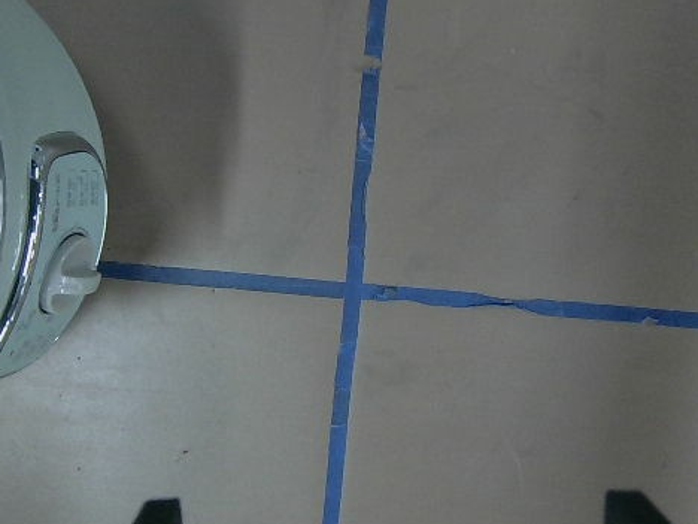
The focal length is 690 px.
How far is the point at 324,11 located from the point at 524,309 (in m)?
0.207

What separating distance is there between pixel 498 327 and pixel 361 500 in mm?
136

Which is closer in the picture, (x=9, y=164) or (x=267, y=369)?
(x=9, y=164)

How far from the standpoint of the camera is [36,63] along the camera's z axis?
314 mm

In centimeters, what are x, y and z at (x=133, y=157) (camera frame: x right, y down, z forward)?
(-12.4, -6.0, 39.7)

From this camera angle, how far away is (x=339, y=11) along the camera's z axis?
0.387 metres

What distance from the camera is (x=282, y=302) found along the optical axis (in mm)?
411

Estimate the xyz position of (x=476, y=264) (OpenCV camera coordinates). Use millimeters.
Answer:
(75, 2, 409)

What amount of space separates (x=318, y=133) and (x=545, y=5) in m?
0.145

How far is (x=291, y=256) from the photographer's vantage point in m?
0.407

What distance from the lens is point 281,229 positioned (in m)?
0.405

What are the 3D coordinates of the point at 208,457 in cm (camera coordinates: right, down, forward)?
(-8.6, 12.0, 42.5)

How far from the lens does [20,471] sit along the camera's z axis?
425mm

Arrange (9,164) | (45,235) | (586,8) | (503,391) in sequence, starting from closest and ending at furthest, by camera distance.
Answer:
1. (9,164)
2. (45,235)
3. (586,8)
4. (503,391)

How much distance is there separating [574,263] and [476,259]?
58 millimetres

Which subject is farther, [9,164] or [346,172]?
[346,172]

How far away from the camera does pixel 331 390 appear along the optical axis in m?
0.419

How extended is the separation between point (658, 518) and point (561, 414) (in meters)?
0.303

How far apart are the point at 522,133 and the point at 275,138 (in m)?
0.141

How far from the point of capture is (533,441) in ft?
1.394

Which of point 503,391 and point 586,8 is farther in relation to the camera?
point 503,391

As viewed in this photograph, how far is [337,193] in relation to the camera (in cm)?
40.2

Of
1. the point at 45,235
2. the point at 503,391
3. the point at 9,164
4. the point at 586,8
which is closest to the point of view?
the point at 9,164
